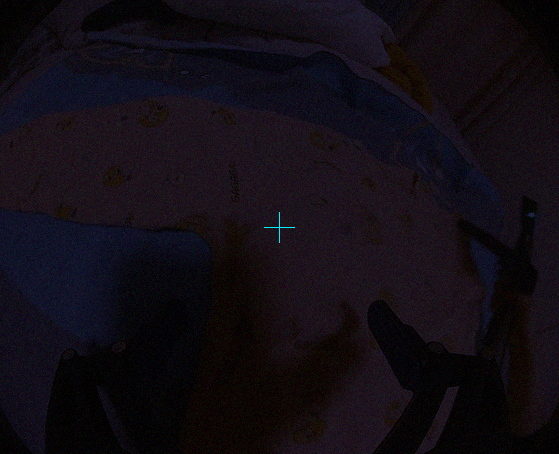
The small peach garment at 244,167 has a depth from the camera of 5.9 inches.
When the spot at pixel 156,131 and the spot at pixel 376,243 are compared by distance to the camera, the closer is the spot at pixel 156,131.
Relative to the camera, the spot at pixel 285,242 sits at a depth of 5.4 inches.
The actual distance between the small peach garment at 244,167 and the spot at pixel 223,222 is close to 2.0 inches.
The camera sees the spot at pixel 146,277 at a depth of 3.8 inches.
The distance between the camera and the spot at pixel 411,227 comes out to 8.2 inches.
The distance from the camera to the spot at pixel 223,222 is 4.9 inches.
